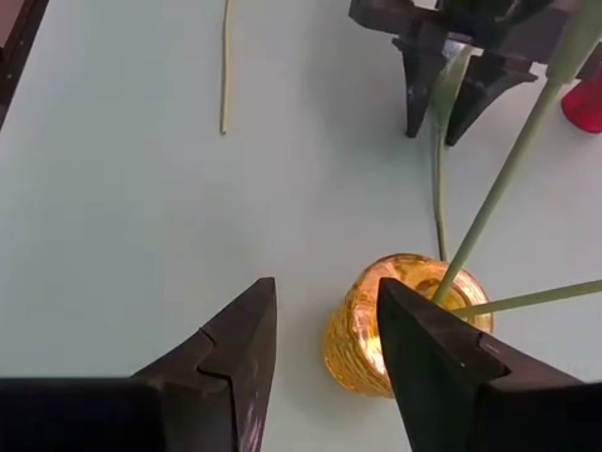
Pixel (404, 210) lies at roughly 32.5 cm from the camera.
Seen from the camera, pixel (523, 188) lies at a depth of 36.2 cm.
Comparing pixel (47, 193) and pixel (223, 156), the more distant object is pixel (223, 156).
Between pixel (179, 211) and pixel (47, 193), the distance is 8.9 cm.
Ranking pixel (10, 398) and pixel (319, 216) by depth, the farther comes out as pixel (319, 216).
